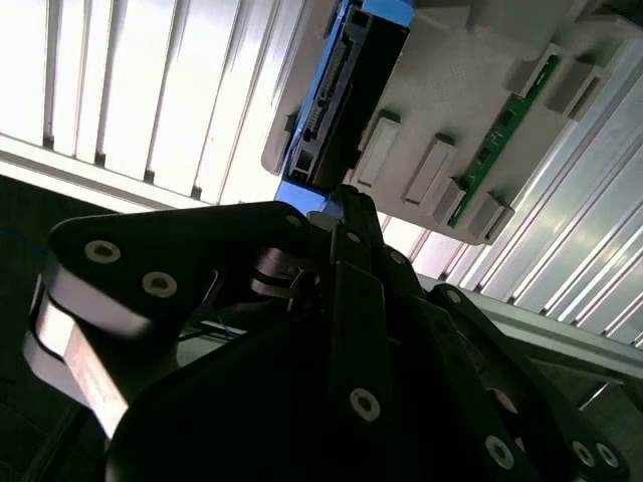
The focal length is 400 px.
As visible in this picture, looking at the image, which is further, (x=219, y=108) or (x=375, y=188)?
(x=375, y=188)

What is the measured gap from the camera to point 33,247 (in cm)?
130.8

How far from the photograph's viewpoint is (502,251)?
1.191ft

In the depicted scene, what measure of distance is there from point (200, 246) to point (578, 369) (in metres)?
1.699

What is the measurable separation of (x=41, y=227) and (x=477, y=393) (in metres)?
1.514

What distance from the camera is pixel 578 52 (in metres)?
0.273

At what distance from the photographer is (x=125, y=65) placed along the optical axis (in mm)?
283

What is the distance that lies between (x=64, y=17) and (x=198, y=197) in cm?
15.2

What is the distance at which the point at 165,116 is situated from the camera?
0.302 m

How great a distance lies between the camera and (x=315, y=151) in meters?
0.158

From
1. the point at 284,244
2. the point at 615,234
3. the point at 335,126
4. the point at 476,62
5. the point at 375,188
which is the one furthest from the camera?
the point at 615,234

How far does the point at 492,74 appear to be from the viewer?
28.0cm

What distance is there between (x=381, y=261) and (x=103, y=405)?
82mm

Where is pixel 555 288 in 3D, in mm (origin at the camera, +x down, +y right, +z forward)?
(49, 229, 385)

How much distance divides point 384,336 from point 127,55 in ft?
0.952

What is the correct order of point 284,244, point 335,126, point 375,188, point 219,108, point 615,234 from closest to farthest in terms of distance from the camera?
point 284,244, point 335,126, point 219,108, point 375,188, point 615,234

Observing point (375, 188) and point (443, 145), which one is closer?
point (443, 145)

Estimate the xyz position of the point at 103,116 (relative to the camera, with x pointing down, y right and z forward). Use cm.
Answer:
(-9.4, -16.6, 30.3)

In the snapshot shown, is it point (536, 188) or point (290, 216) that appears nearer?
point (290, 216)

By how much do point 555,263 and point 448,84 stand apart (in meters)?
0.205

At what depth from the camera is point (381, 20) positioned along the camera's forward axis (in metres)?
0.134

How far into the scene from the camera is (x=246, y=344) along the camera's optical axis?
2.99 inches

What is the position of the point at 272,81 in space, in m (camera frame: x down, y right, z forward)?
(-0.115, -0.035, 0.289)
